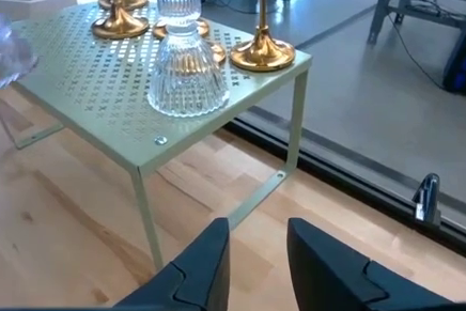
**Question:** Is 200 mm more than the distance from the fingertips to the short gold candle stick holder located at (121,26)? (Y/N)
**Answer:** N

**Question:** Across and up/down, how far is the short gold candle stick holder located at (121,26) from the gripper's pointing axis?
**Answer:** 138 mm to the left, 79 mm up

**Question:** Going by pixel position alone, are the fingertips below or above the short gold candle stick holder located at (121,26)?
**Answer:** below

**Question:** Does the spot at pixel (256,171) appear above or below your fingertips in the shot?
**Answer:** above

